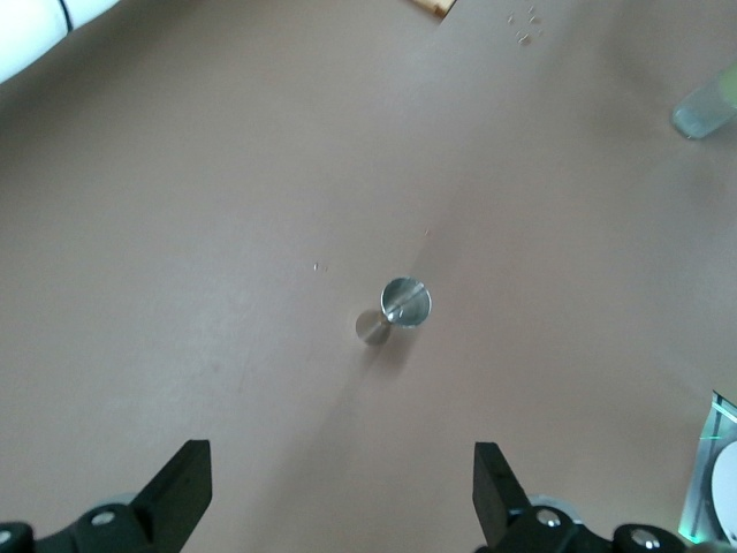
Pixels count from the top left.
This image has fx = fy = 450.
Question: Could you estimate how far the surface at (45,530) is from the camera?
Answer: about 38.2 centimetres

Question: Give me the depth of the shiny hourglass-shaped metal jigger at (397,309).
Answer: about 40.5 centimetres

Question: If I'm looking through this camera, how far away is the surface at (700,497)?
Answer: about 55.0 centimetres

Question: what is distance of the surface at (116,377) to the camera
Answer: about 43.0 centimetres

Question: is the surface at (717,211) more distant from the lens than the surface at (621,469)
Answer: yes

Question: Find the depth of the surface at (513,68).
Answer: about 68.9 centimetres

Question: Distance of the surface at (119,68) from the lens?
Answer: about 52.5 centimetres

